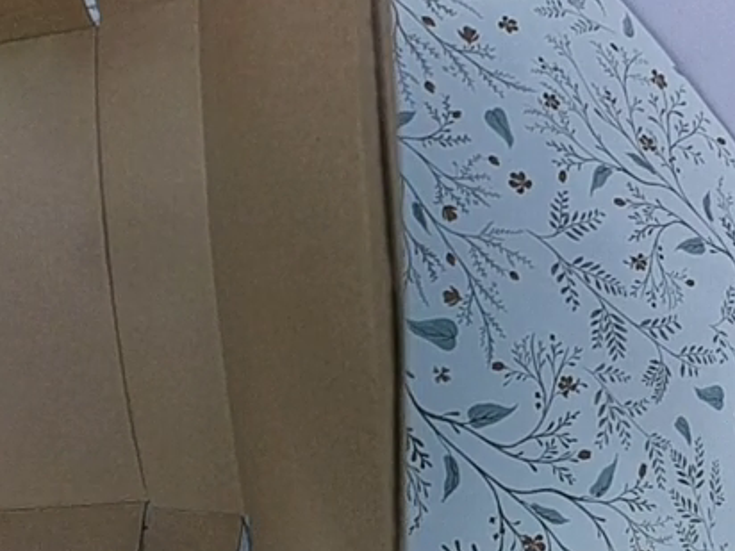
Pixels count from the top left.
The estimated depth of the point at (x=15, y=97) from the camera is 9.9 in.
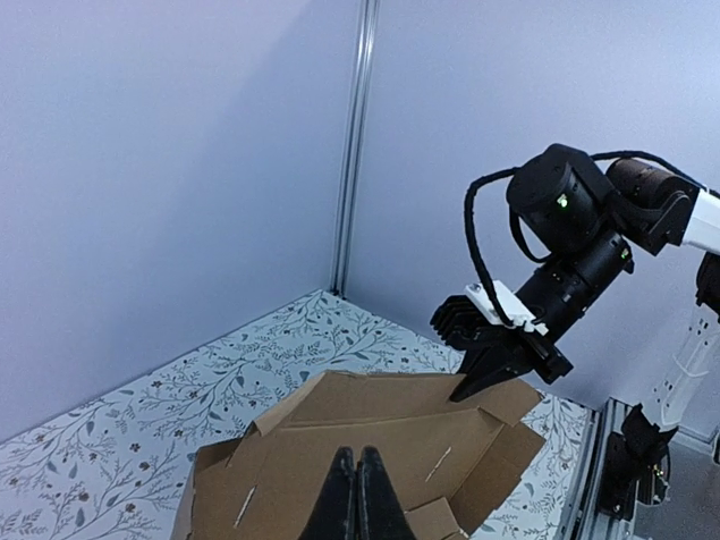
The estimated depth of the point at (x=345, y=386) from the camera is 9.4 in.
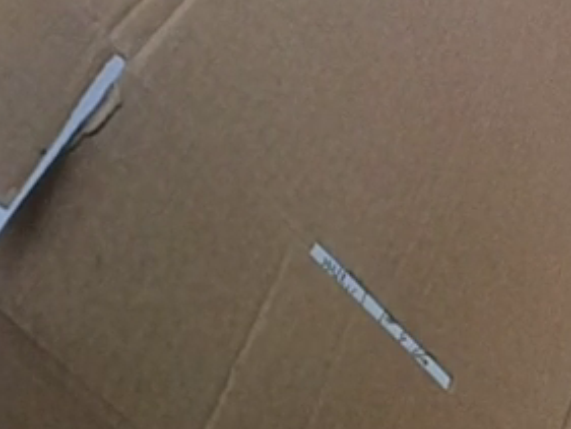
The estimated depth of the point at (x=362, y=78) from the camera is 7.1 in.
